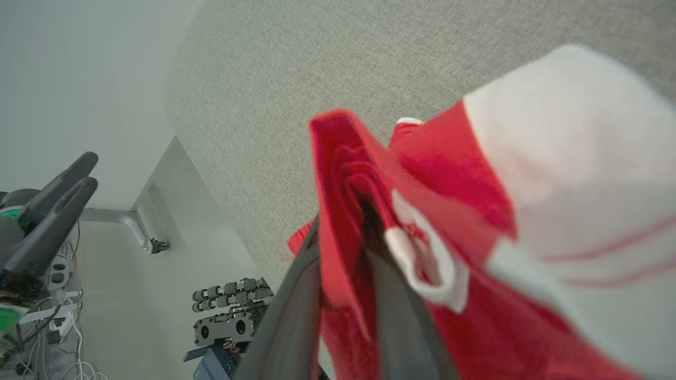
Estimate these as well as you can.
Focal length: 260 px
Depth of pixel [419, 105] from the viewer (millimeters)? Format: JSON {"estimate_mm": 177}
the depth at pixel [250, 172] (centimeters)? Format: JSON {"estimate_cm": 26.3}
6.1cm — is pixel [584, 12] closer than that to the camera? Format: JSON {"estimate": false}
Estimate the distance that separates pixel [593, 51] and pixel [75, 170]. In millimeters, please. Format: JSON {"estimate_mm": 380}
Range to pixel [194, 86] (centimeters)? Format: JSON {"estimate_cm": 34.8}
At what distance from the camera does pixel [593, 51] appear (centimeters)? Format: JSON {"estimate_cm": 13.3}
